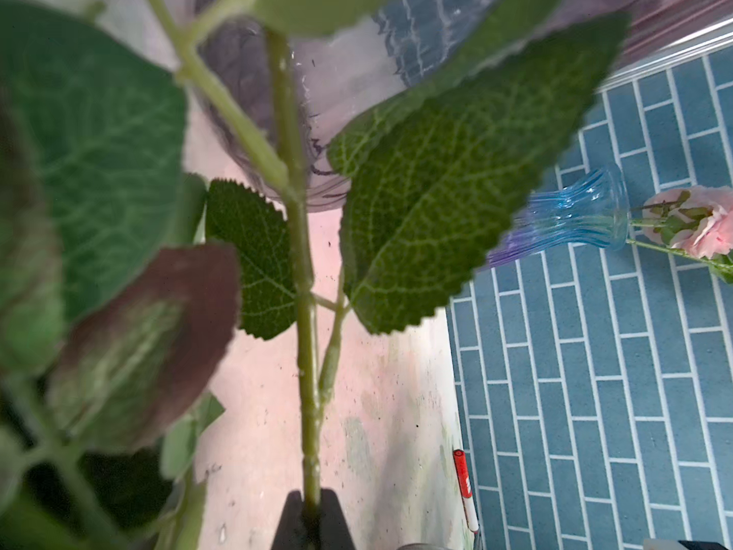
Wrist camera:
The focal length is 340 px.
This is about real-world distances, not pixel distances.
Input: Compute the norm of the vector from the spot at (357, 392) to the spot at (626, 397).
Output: 61.0 centimetres.
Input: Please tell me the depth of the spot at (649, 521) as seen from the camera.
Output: 60.4 centimetres.
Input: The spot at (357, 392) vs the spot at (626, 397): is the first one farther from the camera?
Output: No.
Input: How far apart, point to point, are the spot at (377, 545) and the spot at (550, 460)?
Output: 56.5 centimetres.
